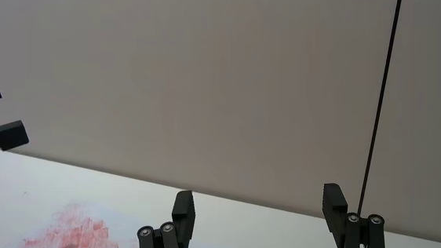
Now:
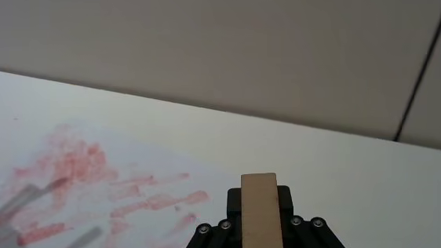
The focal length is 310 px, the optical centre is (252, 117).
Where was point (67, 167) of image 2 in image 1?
[73, 240]
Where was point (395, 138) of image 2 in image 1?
hidden
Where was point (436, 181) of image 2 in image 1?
out of view
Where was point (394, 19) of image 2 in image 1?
[343, 129]
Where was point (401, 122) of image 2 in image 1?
[358, 210]
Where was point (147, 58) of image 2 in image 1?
[153, 152]
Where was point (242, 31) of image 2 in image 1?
[232, 133]
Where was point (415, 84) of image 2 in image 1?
[365, 178]
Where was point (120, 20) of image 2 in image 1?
[136, 120]
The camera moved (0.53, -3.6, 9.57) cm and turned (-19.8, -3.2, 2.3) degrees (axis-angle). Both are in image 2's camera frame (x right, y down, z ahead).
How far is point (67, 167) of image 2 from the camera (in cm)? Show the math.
Match in image 1: (73, 240)
Lens distortion: small
With the camera's turn undone = (73, 240) rotated by (19.8, 3.2, -2.3) degrees = (110, 131)
Shift in x = 110 − 67 = 43 px
Pixels from centre = 110 − 252 = -142 px
Depth = (focal length × move right − pixels from centre × move ahead) ÷ shift = (310 × 0.53 − (-142) × 9.57) ÷ 43 = (164.3 − (-1358.94)) ÷ 43 = 1523.24 ÷ 43 = 35.4 cm
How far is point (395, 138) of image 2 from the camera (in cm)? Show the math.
Match in image 1: hidden, so can't triangulate
Estimated depth ≈ 40.3 cm
